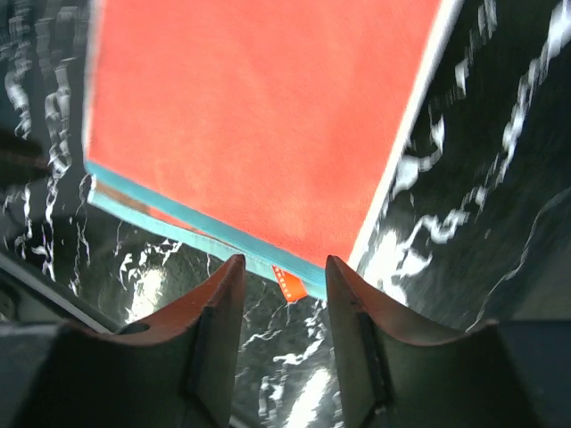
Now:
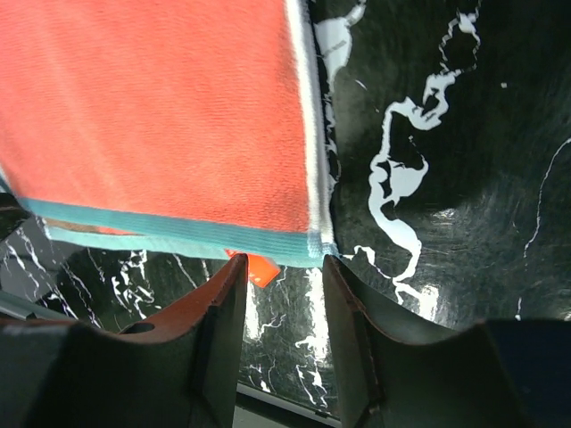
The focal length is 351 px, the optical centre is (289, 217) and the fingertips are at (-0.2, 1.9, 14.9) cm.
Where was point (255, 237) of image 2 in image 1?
[301, 265]
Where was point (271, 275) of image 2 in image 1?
[300, 295]
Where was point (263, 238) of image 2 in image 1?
[307, 268]
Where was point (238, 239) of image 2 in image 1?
[287, 262]
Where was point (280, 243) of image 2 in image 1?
[319, 275]
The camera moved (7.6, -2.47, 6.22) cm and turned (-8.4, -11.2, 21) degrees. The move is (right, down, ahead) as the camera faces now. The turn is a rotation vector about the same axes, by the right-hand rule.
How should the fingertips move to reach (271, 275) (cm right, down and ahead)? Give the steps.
Same point in image 1: (300, 295)
Lens distortion: small
Without the rotation = (300, 295) rotated by (8.4, 11.2, -21) degrees = (386, 223)
Shift in x = 386 − 271 = 115 px
Pixels from centre = 386 − 289 = 97 px
Depth = (focal length × move right − pixels from centre × move ahead) / shift = (351 × 7.6 − 97 × 6.22) / 115 = (2667.6 − 603.34) / 115 = 2064.26 / 115 = 18.0 cm
Right of the camera = (x − centre x) × depth / focal length = (271 − 289) × 18.0 / 351 = -0.9 cm
Down from the camera = (y − centre y) × depth / focal length = (275 − 217) × 18.0 / 351 = 3.0 cm
Offset = (right, down, depth) − fingertips = (-0.9, 3.0, 18.0) − (-0.2, 1.9, 14.9) = (-0.7, 1.1, 3.1) cm
Is that point where the fingertips would close? no
